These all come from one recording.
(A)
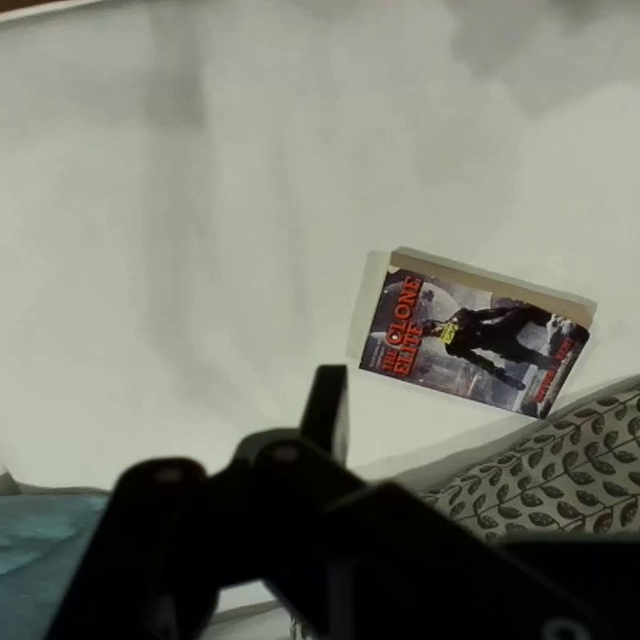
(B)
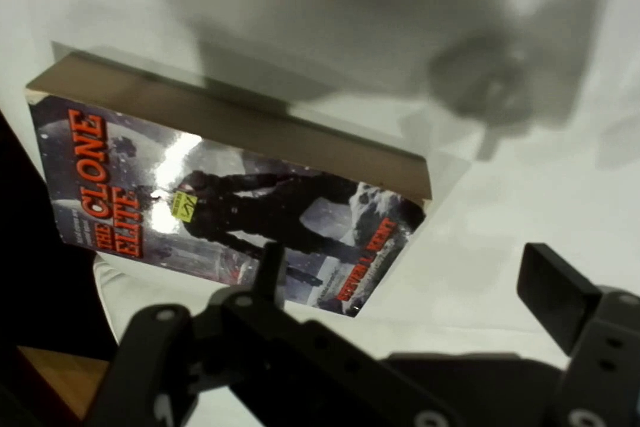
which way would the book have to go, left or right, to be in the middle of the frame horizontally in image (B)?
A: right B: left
A
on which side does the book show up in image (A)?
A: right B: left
A
